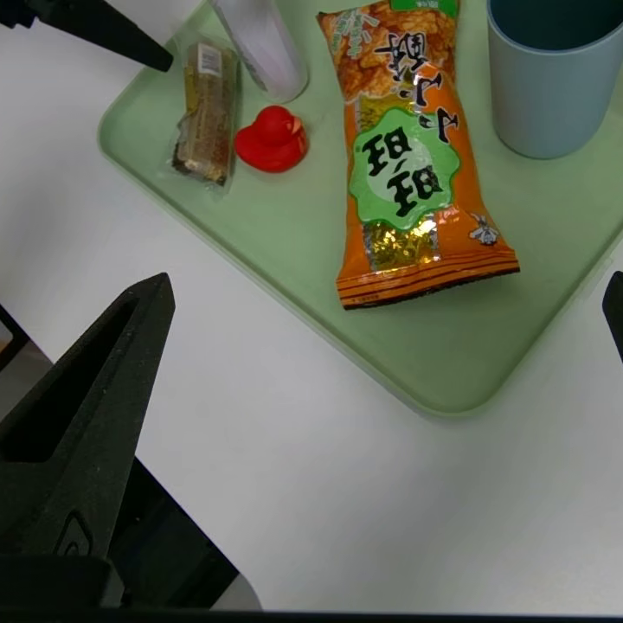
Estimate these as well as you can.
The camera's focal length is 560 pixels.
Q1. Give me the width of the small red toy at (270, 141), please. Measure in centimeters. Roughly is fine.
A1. 5 cm

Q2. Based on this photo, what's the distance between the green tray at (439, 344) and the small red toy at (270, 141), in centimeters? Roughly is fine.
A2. 18 cm

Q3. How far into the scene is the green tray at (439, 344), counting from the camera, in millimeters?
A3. 342 mm

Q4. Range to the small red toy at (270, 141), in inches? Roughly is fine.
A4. 15 in

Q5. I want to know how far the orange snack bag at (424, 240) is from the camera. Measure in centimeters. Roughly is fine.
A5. 33 cm

